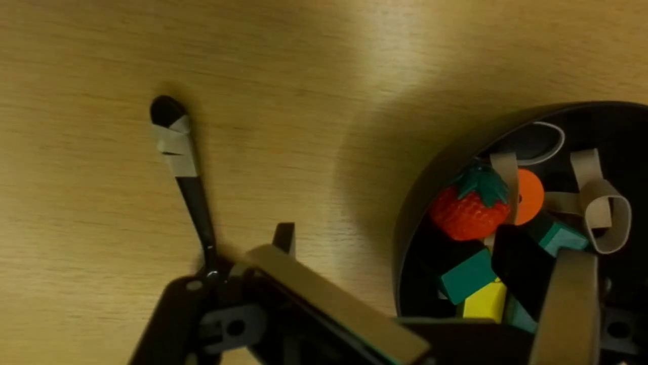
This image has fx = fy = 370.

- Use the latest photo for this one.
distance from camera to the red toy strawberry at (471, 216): 19.9cm
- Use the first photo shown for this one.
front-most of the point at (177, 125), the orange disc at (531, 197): the point at (177, 125)
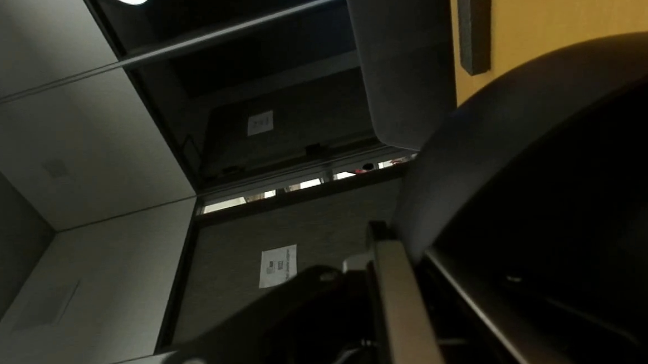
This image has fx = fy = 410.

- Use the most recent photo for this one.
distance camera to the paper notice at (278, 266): 239.4cm
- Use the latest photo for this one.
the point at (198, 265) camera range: 255.2cm
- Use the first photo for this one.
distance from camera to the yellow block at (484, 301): 24.5cm
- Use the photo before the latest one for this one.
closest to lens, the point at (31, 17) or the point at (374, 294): the point at (31, 17)
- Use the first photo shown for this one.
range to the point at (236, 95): 20.2cm
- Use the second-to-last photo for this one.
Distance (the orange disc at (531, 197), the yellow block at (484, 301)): 7.4cm
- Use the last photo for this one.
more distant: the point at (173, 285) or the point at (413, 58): the point at (173, 285)
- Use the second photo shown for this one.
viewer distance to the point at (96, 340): 222.4cm
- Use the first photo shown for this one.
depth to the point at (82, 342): 24.8cm
